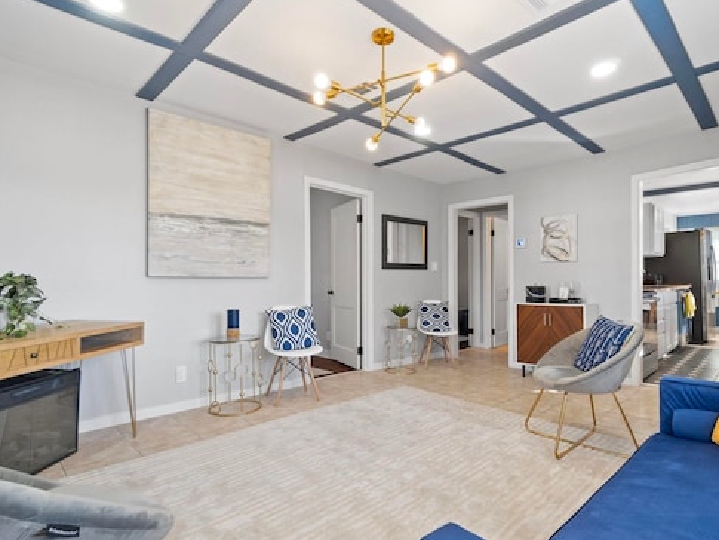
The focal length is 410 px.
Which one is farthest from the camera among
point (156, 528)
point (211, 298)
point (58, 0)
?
point (211, 298)

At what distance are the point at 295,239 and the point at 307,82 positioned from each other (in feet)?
5.36

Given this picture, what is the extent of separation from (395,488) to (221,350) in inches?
85.1

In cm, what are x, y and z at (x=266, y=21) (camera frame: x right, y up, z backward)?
(-50, 134, -224)

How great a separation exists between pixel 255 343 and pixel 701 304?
7168 mm

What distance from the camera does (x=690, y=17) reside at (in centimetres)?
208

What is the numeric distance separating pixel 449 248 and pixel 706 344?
4.64 metres

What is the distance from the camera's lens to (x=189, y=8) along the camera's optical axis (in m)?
2.16

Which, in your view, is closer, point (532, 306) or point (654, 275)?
point (532, 306)

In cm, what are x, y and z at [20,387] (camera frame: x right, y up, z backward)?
(-186, -65, -231)

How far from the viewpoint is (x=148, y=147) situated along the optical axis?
325 centimetres

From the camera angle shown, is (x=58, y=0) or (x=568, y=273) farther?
(x=568, y=273)

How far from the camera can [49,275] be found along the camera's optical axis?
2856 mm

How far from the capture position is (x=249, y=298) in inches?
151

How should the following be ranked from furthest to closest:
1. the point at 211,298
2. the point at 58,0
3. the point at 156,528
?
the point at 211,298 > the point at 58,0 > the point at 156,528

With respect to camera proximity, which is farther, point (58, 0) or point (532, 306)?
point (532, 306)

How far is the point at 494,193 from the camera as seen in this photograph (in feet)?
17.3

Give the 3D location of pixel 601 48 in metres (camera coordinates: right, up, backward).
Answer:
(1.45, 1.33, -2.39)

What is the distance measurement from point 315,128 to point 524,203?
2.79 meters

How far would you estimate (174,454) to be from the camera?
2563 mm

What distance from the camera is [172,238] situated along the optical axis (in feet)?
11.0

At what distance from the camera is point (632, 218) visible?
4095mm

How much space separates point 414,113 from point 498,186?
2.31m
